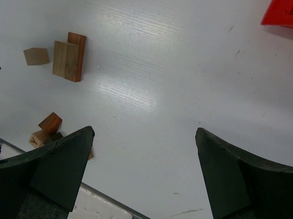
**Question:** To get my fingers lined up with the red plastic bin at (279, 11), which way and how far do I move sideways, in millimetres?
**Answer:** right: 155

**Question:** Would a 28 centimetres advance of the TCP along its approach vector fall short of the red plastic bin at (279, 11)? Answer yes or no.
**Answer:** no

